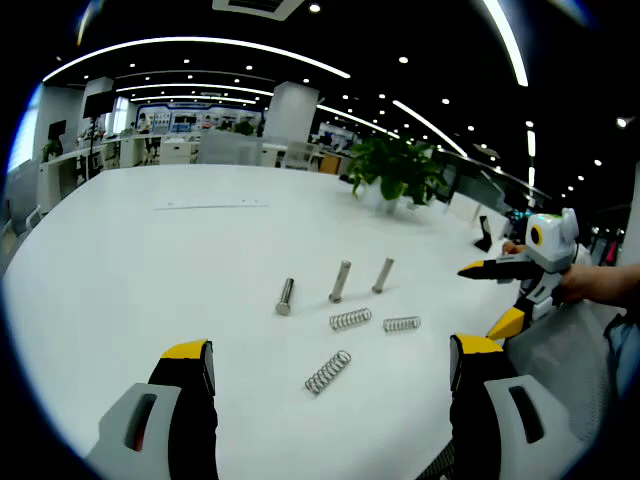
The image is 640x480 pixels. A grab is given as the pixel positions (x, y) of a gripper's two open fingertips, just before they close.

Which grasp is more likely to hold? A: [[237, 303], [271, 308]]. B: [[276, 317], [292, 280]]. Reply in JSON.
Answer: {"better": "B", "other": "misses"}

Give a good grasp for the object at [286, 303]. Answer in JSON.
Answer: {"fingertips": [[273, 295], [299, 299]]}

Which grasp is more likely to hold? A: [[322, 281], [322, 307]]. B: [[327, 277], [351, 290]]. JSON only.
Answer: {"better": "B", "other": "misses"}

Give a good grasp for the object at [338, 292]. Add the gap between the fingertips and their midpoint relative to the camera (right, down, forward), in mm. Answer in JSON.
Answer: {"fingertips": [[334, 273], [347, 293]], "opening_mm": 39, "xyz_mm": [15, 51, 266]}

